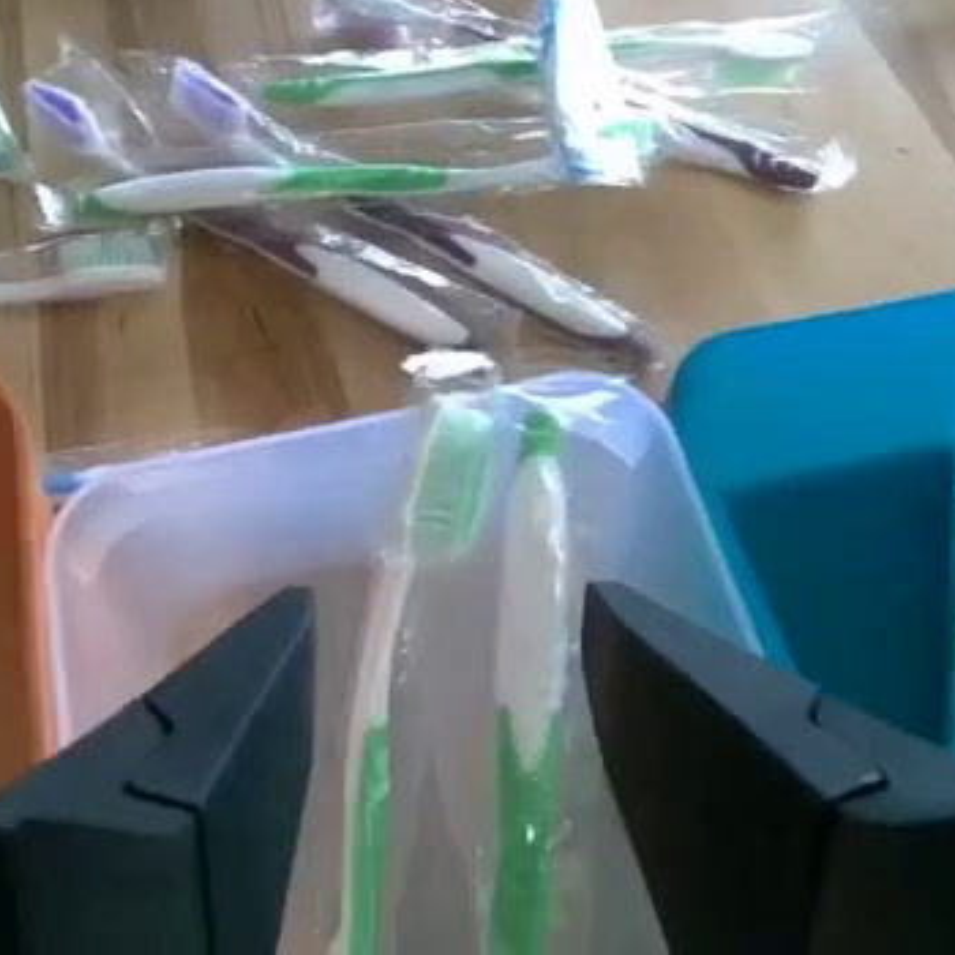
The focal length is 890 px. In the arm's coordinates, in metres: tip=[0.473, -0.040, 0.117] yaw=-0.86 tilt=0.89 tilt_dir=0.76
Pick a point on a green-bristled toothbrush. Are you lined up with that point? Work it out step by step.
Green-bristled toothbrush: pixel (541, 615)
Spot straight below the gripper: (455, 760)
Gap right in the image ~ 0.017 m
Gap up in the image ~ 0.023 m
Image right, in the arm's axes = (cos(yaw), sin(yaw)) = (cos(-0.86), sin(-0.86)) = (0.652, -0.758)
Image up, in the arm's axes = (-sin(yaw), cos(yaw)) = (0.758, 0.652)
Move = gap right * image right + gap up * image up = 0.017 * (0.652, -0.758) + 0.023 * (0.758, 0.652) = (0.029, 0.002) m
Goal = tip + move = (0.473, -0.040) + (0.029, 0.002) = (0.502, -0.038) m
Length of the move = sqrt(0.029**2 + 0.002**2) = 0.029 m
Lined up (within 0.02 m)? 0.029 >= 0.02, so no
